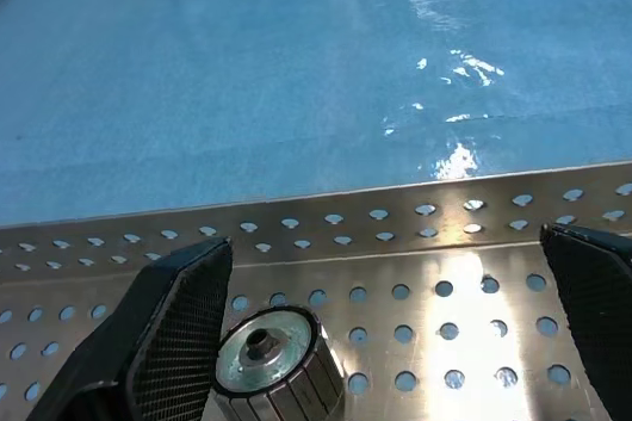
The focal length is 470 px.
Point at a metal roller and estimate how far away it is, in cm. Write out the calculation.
Location: (277, 372)
Edge pixels: (217, 402), (331, 356)
Span in pixels = sqrt((331 - 217)^2 + (402 - 356)^2) = 123 px
Physical span: about 3.3 cm
Depth = focal length * physical span / span in pixels = 470 * 3.3 / 123 = 12.6 cm
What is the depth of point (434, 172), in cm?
18.7
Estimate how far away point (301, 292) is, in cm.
17.4
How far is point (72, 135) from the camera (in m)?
0.25
